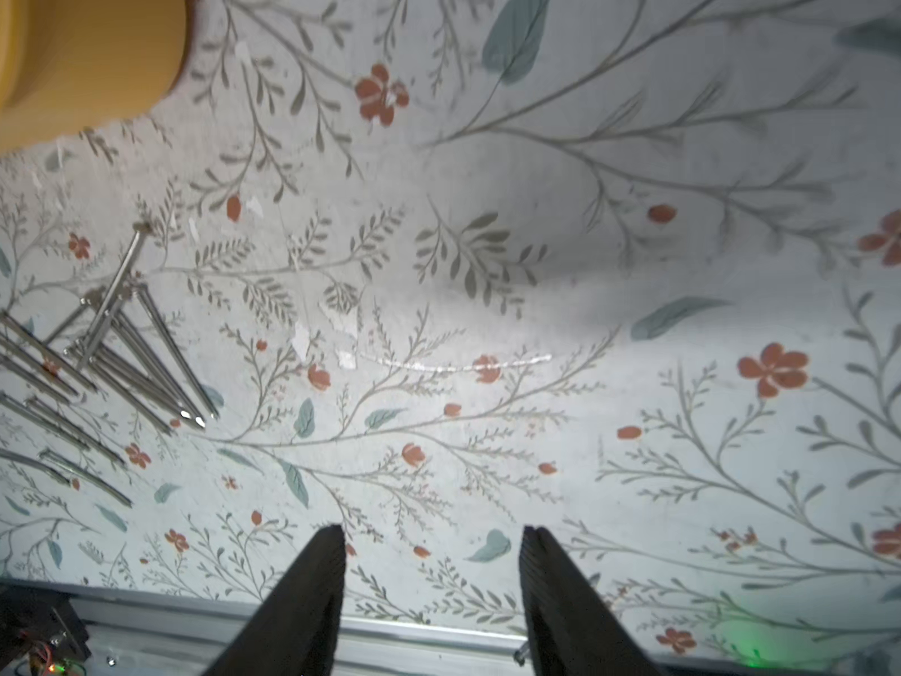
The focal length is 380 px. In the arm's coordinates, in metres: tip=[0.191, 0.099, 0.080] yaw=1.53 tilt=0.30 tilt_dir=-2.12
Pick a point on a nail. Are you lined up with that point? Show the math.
Nail: at (4, 318)
Spot straight below the gripper: (486, 397)
Error right in the picture ≈ -0.299 m
Error up in the picture ≈ 0.010 m
Picture right, in the arm's axes = (cos(yaw), sin(yaw)) = (cos(1.53), sin(1.53)) = (0.041, 0.999)
Picture up, in the arm's axes = (-sin(yaw), cos(yaw)) = (-0.999, 0.041)
Move = error right × picture right + error up × picture up = -0.299 × (0.041, 0.999) + 0.010 × (-0.999, 0.041) = (-0.022, -0.298) m
Goal = tip + move = (0.191, 0.099) + (-0.022, -0.298) = (0.169, -0.199) m
Distance to move = √((-0.022)² + (-0.298)²) = 0.299 m
Lined up (within 0.02 m)? 0.299 ≥ 0.02, so no
